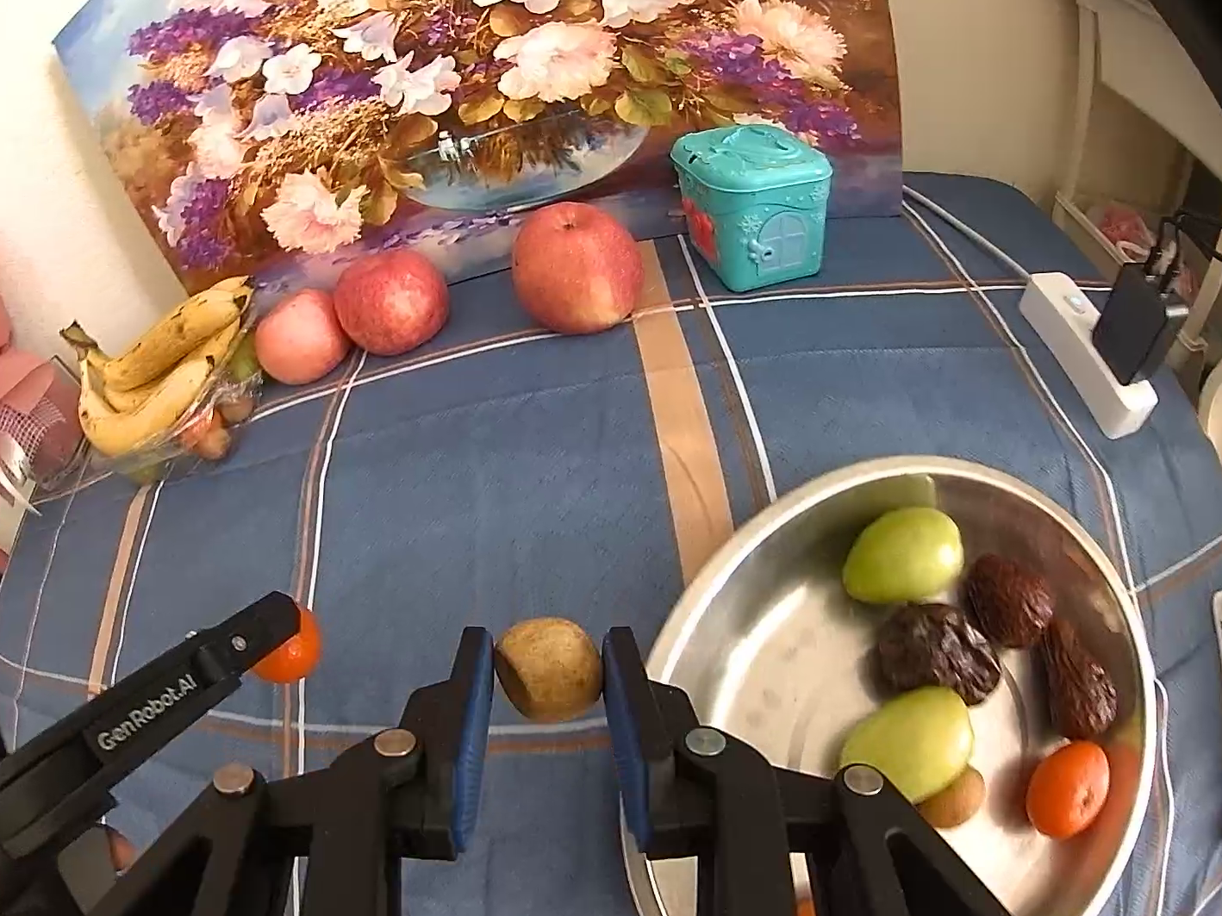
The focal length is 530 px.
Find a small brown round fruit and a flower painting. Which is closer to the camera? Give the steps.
Small brown round fruit: at (545, 660), depth ≈ 10.8 cm
Flower painting: at (296, 92), depth ≈ 23.8 cm
Comparison: 10.8 < 23.8
Closer: small brown round fruit
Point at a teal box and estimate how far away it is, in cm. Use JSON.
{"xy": [757, 190], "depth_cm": 21.5}
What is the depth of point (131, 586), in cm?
30.9
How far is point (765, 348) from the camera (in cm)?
24.8
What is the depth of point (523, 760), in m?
0.190
